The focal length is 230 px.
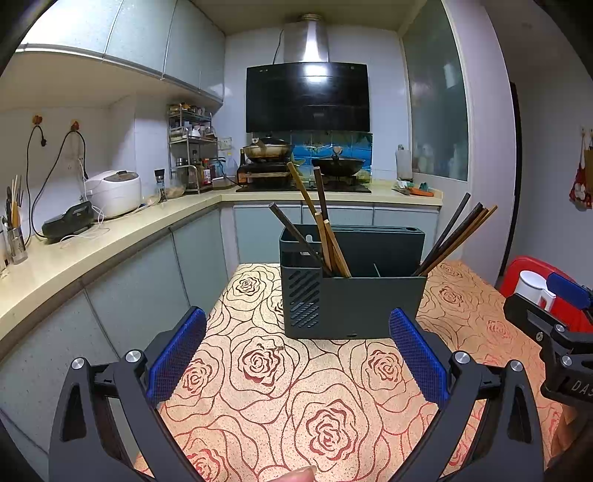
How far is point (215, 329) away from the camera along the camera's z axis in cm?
35.5

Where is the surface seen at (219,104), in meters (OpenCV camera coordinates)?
(-0.580, -1.069, 1.413)

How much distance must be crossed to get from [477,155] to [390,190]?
24.89 inches

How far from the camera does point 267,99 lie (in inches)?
51.87

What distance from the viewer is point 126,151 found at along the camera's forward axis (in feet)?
2.91

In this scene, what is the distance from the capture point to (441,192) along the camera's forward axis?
1.01 m

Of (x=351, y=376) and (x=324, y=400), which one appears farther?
(x=351, y=376)

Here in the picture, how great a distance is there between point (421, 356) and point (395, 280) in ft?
0.74

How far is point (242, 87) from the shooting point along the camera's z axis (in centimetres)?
139.7

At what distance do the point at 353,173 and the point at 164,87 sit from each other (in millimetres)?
1215

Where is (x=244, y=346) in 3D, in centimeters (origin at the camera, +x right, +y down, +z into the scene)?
(-8.0, 15.4, 31.9)

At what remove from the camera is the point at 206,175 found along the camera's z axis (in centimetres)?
138.2

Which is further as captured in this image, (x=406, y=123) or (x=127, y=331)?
(x=406, y=123)

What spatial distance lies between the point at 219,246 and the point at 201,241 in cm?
20.1

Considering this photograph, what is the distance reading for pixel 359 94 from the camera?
124.2cm

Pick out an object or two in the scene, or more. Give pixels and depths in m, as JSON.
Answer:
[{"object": "chopsticks", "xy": [326, 237], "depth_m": 0.266}, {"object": "dark caddy", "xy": [352, 293], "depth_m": 0.298}]

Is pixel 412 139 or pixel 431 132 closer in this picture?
pixel 431 132

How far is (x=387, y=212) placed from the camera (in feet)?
3.56
